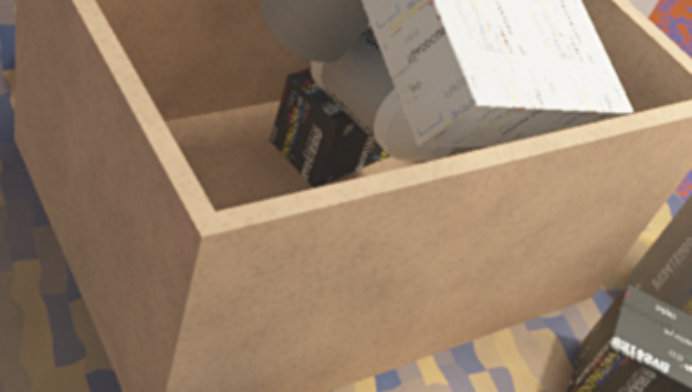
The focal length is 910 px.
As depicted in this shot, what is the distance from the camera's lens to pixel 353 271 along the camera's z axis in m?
0.53

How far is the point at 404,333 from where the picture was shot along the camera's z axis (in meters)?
0.64

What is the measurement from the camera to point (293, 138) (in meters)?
0.78

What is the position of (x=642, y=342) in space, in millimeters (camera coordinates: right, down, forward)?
(209, 104, 658)

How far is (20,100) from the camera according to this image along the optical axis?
27.00 inches

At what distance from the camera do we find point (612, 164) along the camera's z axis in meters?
0.60

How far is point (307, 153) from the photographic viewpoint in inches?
30.29

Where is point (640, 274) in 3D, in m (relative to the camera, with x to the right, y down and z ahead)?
(0.247, 0.067, 0.785)

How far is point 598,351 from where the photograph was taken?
2.214 feet

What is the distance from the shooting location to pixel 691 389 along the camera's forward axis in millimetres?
642

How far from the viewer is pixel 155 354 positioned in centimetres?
52.8
